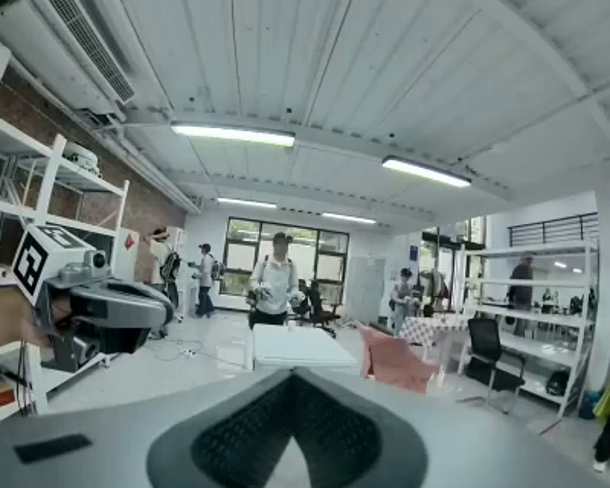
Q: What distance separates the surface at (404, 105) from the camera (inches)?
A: about 72 inches
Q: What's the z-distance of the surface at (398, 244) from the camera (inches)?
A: about 202 inches
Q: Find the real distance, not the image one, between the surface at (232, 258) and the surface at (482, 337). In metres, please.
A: about 4.39 metres
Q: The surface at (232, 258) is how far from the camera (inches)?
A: about 185 inches
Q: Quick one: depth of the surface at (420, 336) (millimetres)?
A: about 2714 millimetres
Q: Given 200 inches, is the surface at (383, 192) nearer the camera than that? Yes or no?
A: yes
